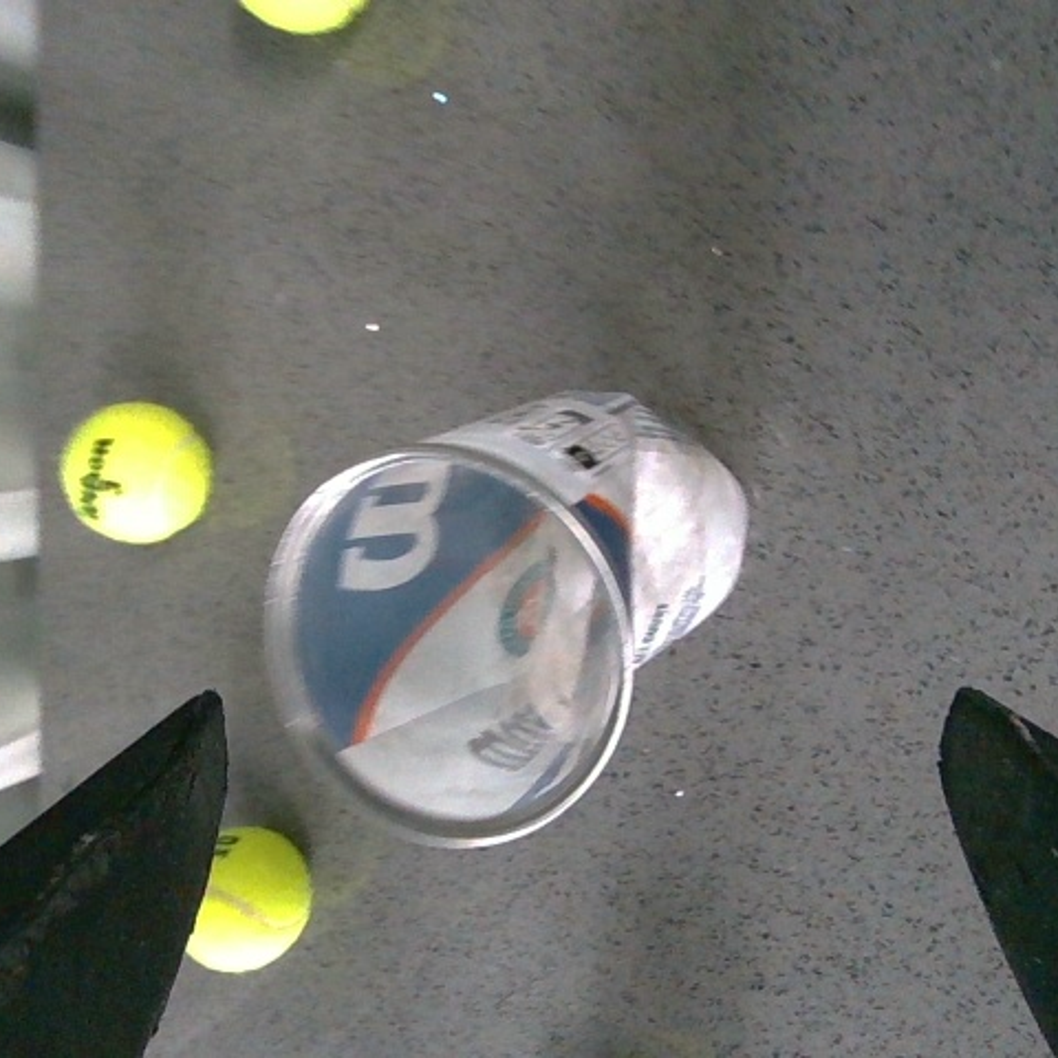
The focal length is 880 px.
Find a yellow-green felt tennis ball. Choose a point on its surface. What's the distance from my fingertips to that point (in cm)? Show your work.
Where the fingertips would meet: at (570, 727), depth: about 10.2 cm
Yellow-green felt tennis ball: at (133, 472), depth: about 40.5 cm
Ahead = object depth - fingertip depth = 40.5 - 10.2 = 30.3 cm
Right of the fingertips: about -17.5 cm
Down from the fingertips: about -5.3 cm
Total distance = sqrt(ahead^2 + right^2 + down^2) = sqrt(30.3^2 + (-17.5)^2 + (-5.3)^2) = 35.4 cm
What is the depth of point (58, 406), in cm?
49.5
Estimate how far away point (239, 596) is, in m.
0.451
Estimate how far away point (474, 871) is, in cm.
40.2
